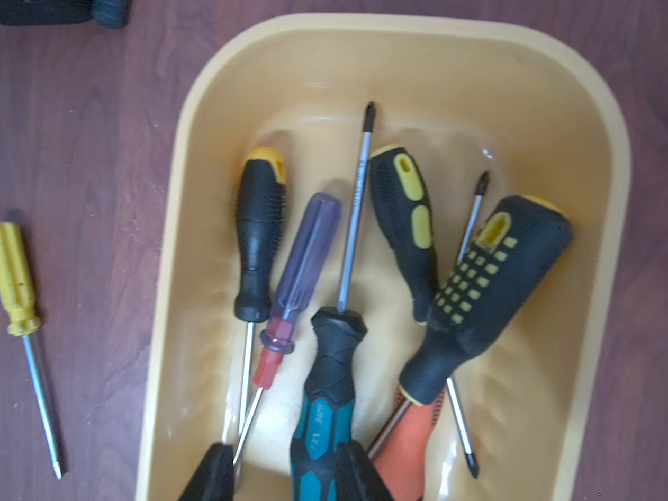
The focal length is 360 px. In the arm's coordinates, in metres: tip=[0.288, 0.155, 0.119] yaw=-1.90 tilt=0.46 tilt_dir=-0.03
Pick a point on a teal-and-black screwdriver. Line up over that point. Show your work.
Teal-and-black screwdriver: pixel (326, 391)
Where the gripper would land: (314, 364)
Offset right in the image ≈ 0.007 m
Offset up in the image ≈ -0.010 m
Image right, in the arm's axes = (cos(yaw), sin(yaw)) = (cos(-1.90), sin(-1.90)) = (-0.323, -0.946)
Image up, in the arm's axes = (-sin(yaw), cos(yaw)) = (0.946, -0.323)
Move = offset right × image right + offset up × image up = 0.007 × (-0.323, -0.946) + (-0.010) × (0.946, -0.323) = (-0.012, -0.003) m
New position = tip + move = (0.288, 0.155) + (-0.012, -0.003) = (0.276, 0.152) m
Distance to move = √((-0.012)² + (-0.003)²) = 0.012 m
Lined up before the move (within 0.02 m)? 0.012 < 0.02, so yes
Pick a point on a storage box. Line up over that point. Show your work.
Storage box: pixel (176, 258)
Where the gripper would land: (314, 364)
Offset right in the image ≈ -0.055 m
Offset up in the image ≈ 0.051 m
Image right, in the arm's axes = (cos(yaw), sin(yaw)) = (cos(-1.90), sin(-1.90)) = (-0.323, -0.946)
Image up, in the arm's axes = (-sin(yaw), cos(yaw)) = (0.946, -0.323)
Move = offset right × image right + offset up × image up = -0.055 × (-0.323, -0.946) + 0.051 × (0.946, -0.323) = (0.066, 0.036) m
New position = tip + move = (0.288, 0.155) + (0.066, 0.036) = (0.354, 0.191) m
Distance to move = √(0.066² + 0.036²) = 0.075 m
Lined up before the move (within 0.02 m)? 0.075 ≥ 0.02, so no
